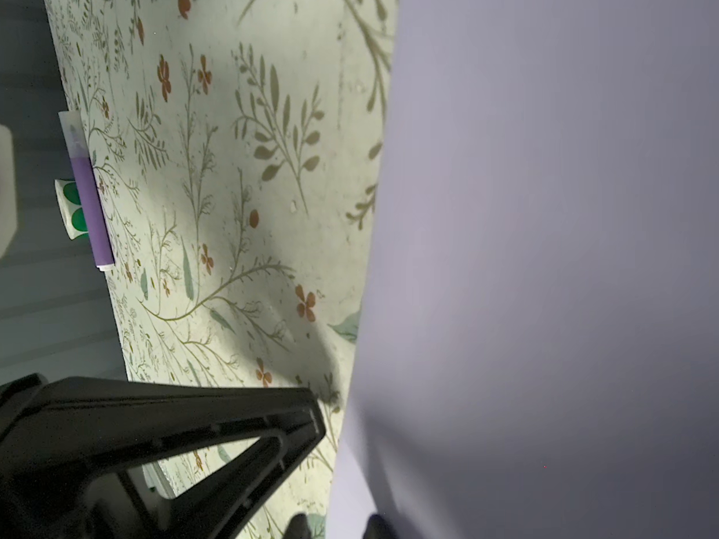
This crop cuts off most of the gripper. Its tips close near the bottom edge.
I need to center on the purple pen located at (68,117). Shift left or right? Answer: It's left for the purple pen located at (68,117).
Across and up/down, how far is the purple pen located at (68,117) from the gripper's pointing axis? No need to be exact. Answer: Go 10in to the left and 3in up.
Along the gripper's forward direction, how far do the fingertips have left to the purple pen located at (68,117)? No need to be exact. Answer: About 12in, forward only.
